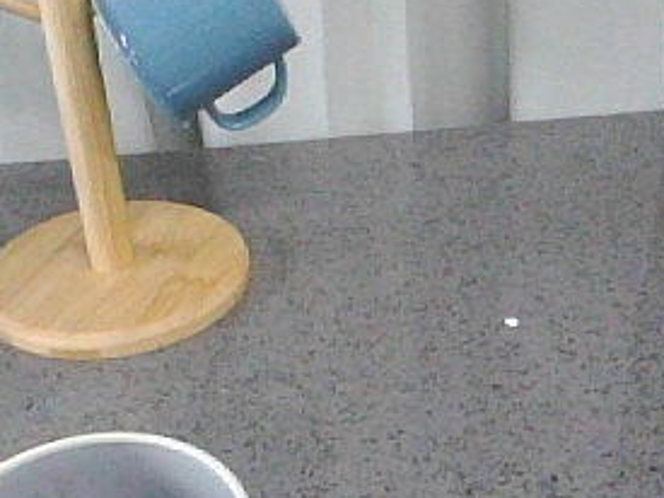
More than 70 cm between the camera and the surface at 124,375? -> No
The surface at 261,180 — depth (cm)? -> 67.8 cm
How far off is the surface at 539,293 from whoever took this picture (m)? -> 0.558 m
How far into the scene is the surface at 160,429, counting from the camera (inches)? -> 19.2 in
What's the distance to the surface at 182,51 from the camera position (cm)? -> 50.8 cm
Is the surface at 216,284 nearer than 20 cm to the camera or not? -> No
